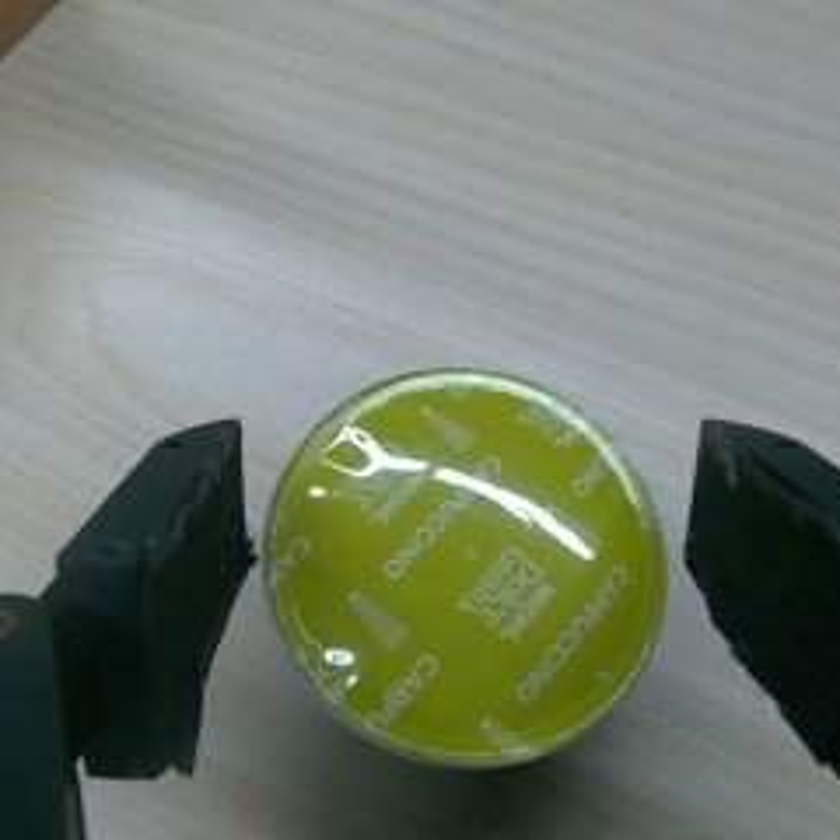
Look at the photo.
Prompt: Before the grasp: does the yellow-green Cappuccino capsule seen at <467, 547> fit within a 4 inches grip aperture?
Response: yes

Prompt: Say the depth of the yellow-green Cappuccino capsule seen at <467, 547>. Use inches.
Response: From the lens, the yellow-green Cappuccino capsule seen at <467, 547> is about 3.2 inches away.

